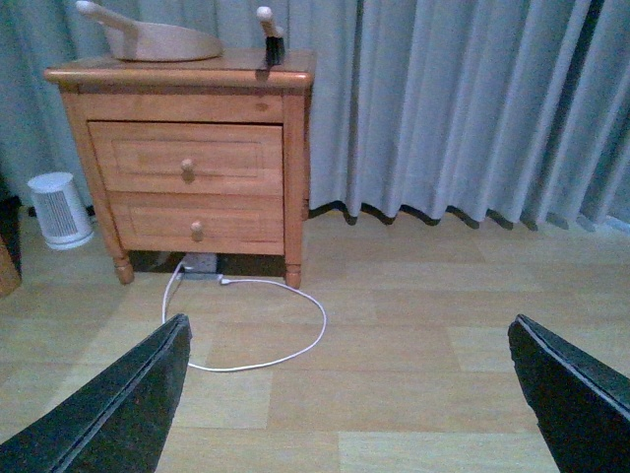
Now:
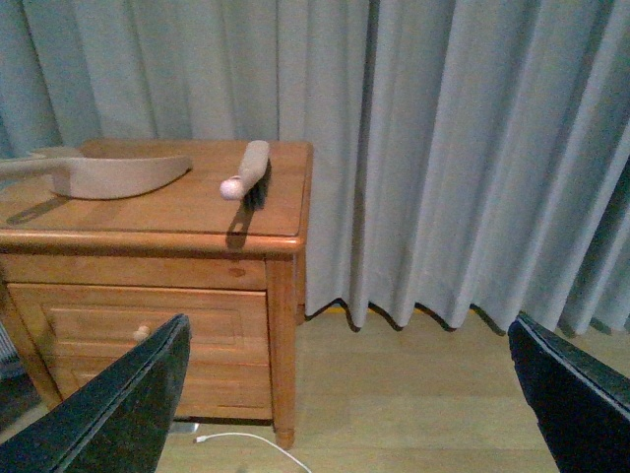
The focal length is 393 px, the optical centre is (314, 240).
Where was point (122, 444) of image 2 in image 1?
on the gripper
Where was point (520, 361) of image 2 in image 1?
on the gripper
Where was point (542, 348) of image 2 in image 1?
on the gripper
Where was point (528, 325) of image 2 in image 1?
on the gripper
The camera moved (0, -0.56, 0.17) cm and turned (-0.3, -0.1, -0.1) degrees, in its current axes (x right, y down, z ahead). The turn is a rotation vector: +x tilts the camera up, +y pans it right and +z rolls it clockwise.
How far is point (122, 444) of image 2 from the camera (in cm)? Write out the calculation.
In image 1: it moves with the camera, so can't triangulate
Depth by eye ~ 7.2 cm
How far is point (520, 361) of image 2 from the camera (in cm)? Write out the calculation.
In image 1: it moves with the camera, so can't triangulate
Depth by eye ~ 9.6 cm
